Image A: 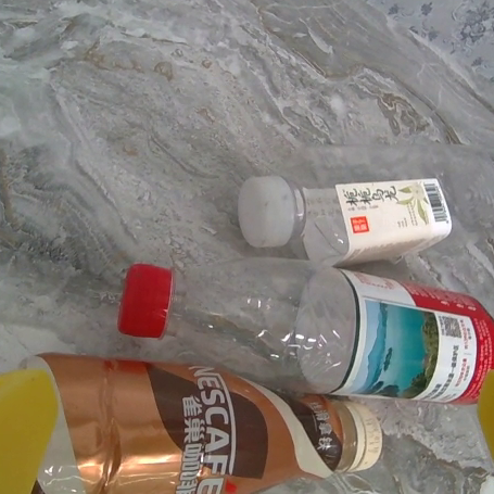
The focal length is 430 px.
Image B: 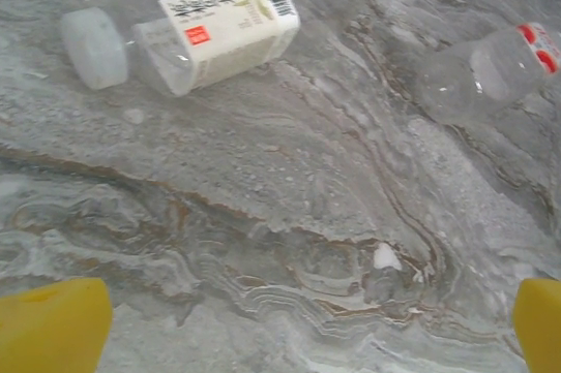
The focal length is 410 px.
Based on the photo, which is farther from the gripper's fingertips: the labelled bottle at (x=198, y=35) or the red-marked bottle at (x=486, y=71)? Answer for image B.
red-marked bottle
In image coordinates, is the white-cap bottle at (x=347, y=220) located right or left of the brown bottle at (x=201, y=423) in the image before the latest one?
right
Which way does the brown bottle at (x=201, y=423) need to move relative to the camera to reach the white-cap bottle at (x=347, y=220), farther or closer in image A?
farther
